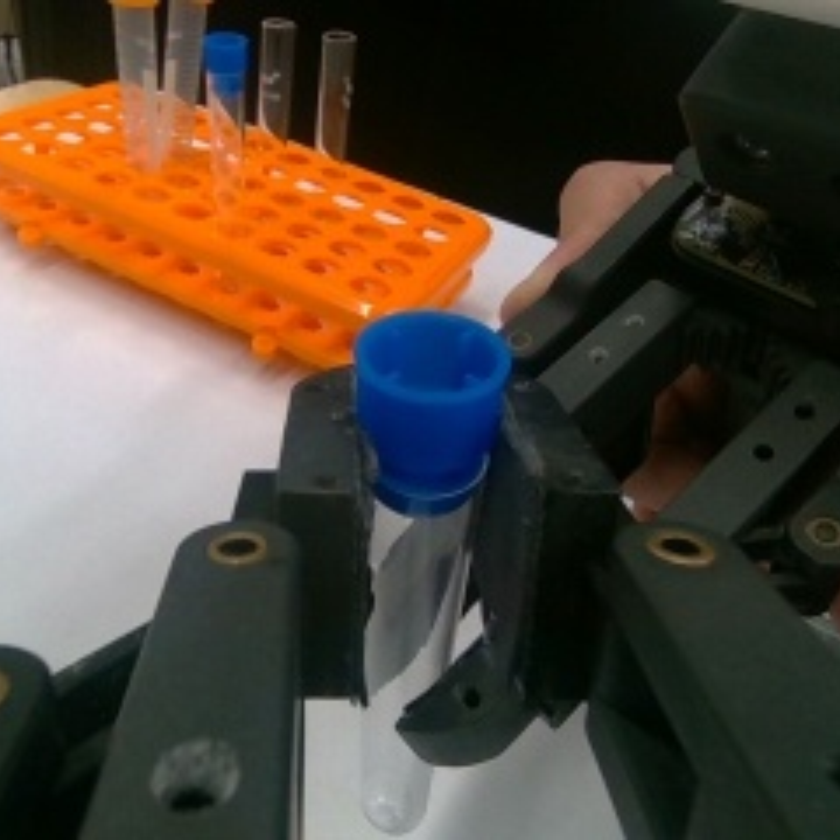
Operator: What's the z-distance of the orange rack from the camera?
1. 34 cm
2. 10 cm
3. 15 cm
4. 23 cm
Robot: 1
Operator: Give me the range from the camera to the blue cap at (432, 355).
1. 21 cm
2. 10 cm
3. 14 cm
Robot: 2
